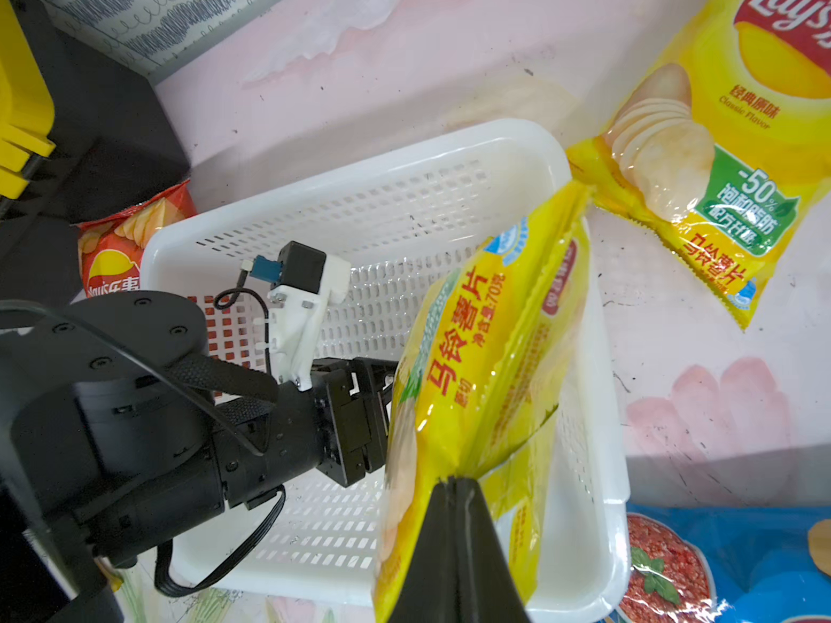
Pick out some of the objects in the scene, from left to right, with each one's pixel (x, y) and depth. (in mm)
red chip bag: [111, 248]; 346 mm
white plastic basket: [404, 218]; 287 mm

